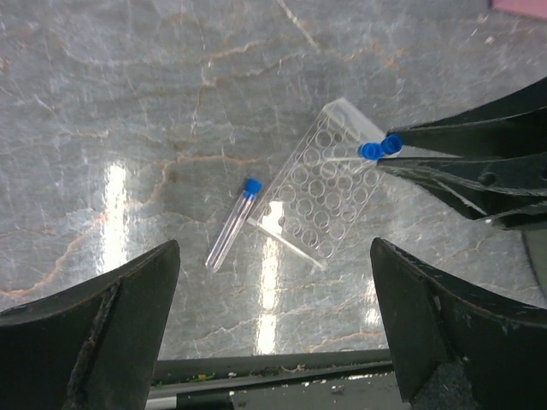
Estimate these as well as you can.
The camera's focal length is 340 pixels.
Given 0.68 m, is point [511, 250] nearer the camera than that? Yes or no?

Yes.

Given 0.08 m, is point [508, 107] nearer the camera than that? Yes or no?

No.

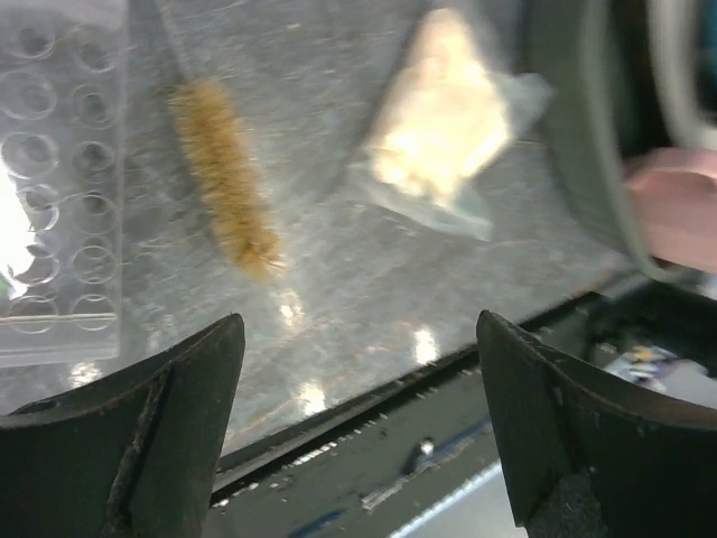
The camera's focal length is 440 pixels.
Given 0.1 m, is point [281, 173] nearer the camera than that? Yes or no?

No.

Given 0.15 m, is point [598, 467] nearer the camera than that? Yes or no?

Yes.

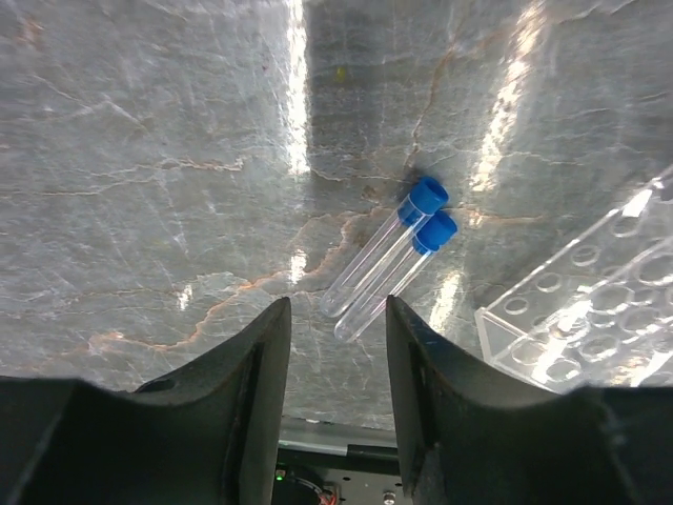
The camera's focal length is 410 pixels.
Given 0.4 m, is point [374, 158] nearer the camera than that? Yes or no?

Yes.

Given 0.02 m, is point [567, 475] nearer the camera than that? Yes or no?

No.

